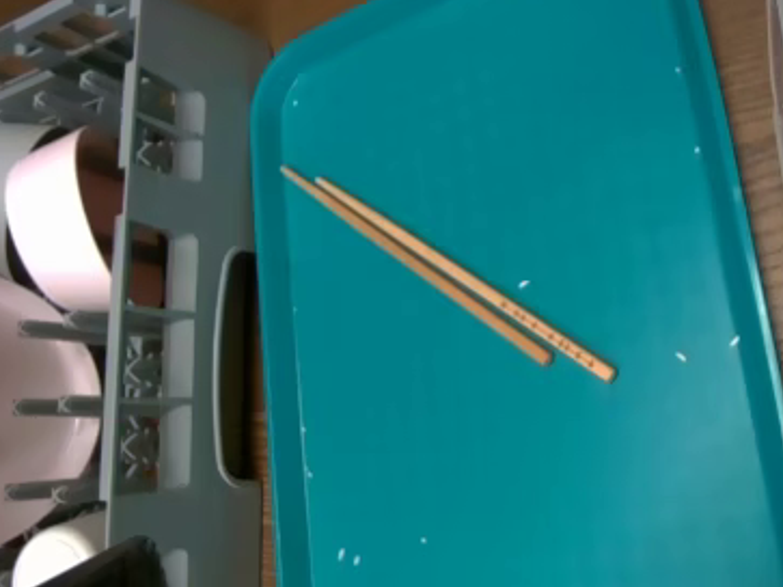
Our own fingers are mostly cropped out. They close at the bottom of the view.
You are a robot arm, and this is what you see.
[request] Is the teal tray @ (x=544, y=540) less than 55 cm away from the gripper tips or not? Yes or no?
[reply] yes
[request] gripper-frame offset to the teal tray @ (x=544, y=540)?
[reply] right by 2.3 cm, then down by 18.1 cm, then forward by 20.9 cm
